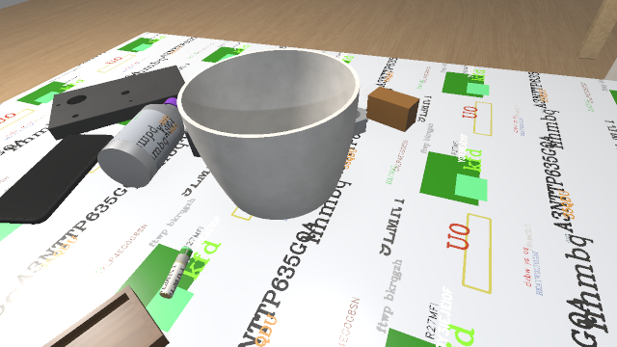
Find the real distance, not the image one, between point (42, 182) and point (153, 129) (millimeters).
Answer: 143 millimeters
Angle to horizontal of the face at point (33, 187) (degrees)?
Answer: 0 degrees
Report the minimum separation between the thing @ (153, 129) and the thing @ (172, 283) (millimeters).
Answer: 102 millimeters
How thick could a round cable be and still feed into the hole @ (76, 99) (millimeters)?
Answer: 28 millimeters
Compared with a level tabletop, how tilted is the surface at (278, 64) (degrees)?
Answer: 87 degrees
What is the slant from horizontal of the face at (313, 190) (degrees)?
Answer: 78 degrees
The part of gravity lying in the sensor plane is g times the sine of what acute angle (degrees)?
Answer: 48 degrees
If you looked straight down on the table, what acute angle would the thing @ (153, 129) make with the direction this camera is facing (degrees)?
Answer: 12 degrees
